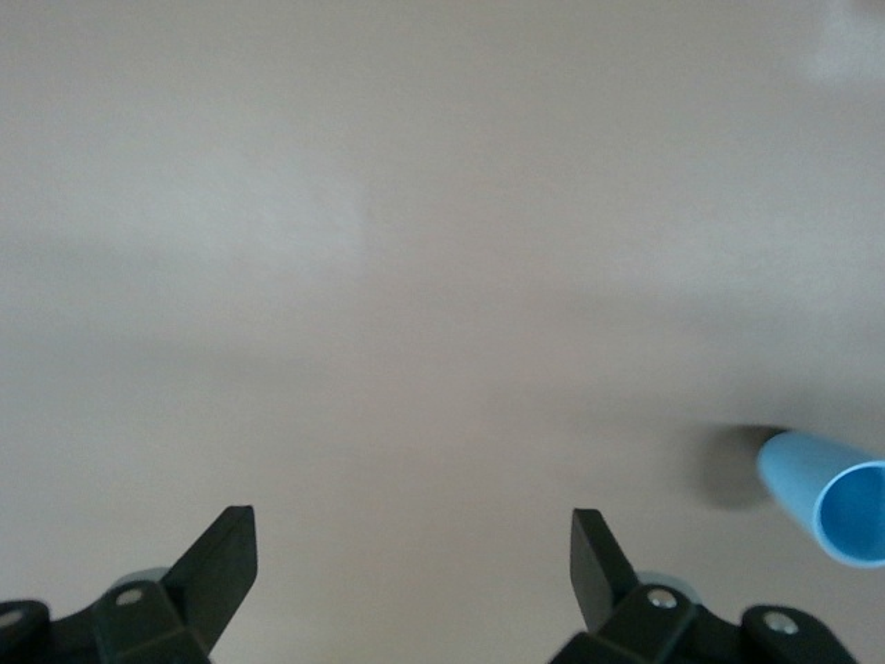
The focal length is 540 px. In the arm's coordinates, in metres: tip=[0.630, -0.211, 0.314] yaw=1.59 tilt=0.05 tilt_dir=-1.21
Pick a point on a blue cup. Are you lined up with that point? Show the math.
Blue cup: at (827, 483)
Where the gripper would land: (452, 371)
Offset right in the image ≈ 0.264 m
Offset up in the image ≈ -0.067 m
Image right, in the arm's axes = (cos(yaw), sin(yaw)) = (cos(1.59), sin(1.59)) = (-0.019, 1.000)
Image up, in the arm's axes = (-sin(yaw), cos(yaw)) = (-1.000, -0.019)
Move = offset right × image right + offset up × image up = 0.264 × (-0.019, 1.000) + (-0.067) × (-1.000, -0.019) = (0.062, 0.265) m
Target = tip + move = (0.630, -0.211) + (0.062, 0.265) = (0.692, 0.054) m
Length of the move = √(0.062² + 0.265²) = 0.272 m
Lined up (within 0.02 m)? 0.272 ≥ 0.02, so no
